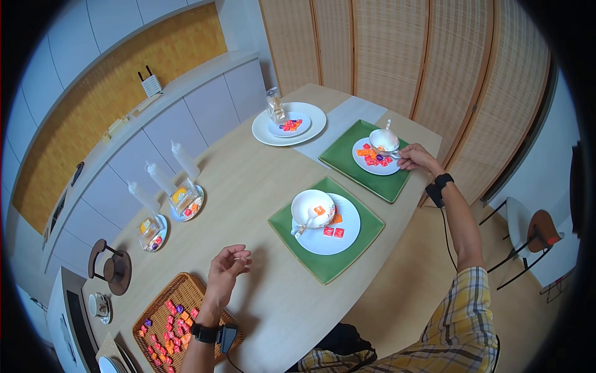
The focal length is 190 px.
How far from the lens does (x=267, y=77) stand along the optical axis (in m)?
2.06

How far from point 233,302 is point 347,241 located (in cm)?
33.1

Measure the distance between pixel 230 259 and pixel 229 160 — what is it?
41.9 centimetres

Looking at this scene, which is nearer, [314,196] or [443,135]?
[314,196]

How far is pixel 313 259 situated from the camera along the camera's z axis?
0.43 meters

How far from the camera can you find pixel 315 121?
74.3 centimetres

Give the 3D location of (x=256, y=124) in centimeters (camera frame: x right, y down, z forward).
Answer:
(-15.7, -27.9, 76.7)

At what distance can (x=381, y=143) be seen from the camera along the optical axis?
0.58 metres

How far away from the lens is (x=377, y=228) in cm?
45.2

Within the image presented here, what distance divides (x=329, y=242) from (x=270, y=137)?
1.513ft

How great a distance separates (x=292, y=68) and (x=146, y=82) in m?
1.55

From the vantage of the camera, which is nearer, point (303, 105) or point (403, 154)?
point (403, 154)

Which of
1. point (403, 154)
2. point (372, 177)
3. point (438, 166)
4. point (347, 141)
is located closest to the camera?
point (438, 166)

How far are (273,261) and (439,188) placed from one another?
46.3 centimetres

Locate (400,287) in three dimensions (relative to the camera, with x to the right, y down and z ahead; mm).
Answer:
(690, 630, 983)

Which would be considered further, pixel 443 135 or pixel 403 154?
pixel 443 135

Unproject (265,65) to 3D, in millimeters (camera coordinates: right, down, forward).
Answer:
(-336, -1464, 1896)

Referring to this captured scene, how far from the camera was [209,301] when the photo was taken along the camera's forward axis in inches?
11.19

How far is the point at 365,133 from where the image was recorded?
670 millimetres

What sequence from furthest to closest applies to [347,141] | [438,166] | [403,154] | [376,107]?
[376,107]
[347,141]
[403,154]
[438,166]

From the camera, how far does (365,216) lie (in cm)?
47.7

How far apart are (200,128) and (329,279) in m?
1.79

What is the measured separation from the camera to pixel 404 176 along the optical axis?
0.56 meters
